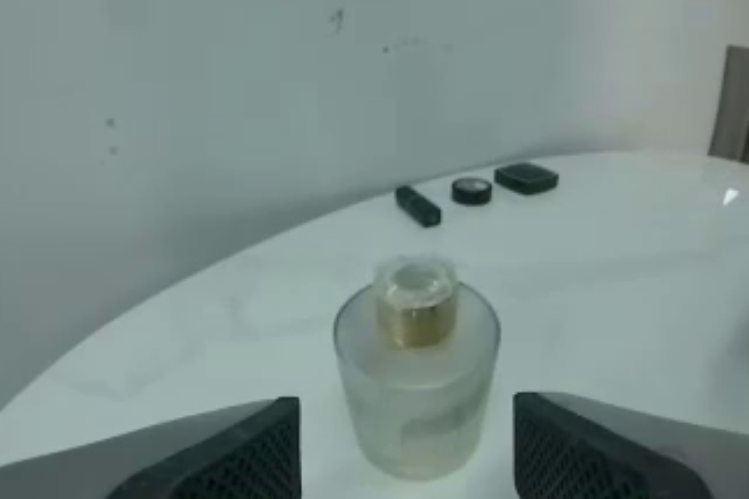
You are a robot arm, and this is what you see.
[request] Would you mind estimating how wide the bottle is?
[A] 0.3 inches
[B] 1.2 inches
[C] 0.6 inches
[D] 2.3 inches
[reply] [D]
